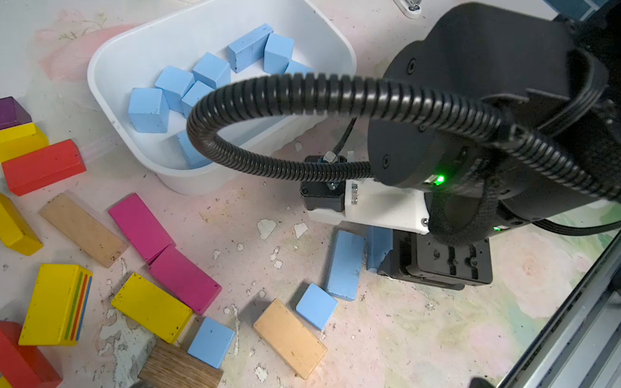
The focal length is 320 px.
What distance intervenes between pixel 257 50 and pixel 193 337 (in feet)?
0.985

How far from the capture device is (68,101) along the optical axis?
341 mm

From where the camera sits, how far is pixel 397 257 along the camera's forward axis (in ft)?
0.863

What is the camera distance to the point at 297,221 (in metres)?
0.329

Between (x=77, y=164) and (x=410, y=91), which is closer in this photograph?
(x=410, y=91)

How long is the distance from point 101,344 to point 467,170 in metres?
0.297

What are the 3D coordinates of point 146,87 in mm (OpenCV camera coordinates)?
(-172, -104, 333)

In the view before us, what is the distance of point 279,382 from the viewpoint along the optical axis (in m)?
0.269

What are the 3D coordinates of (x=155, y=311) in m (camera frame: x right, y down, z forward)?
(-0.130, 0.093, 0.261)

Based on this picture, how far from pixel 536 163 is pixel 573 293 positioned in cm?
36.9

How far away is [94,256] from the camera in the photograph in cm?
27.5

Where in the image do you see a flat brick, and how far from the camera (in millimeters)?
(345, 263), 307 millimeters

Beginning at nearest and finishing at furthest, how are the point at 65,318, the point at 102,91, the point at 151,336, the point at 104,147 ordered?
the point at 65,318 < the point at 151,336 < the point at 102,91 < the point at 104,147

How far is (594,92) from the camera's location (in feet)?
0.331

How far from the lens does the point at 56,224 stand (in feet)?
0.923

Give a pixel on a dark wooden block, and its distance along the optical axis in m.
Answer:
(180,374), 0.246 m

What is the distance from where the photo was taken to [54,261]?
10.90 inches

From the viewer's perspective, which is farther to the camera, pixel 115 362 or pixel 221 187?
pixel 221 187

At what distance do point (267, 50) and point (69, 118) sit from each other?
0.727 feet
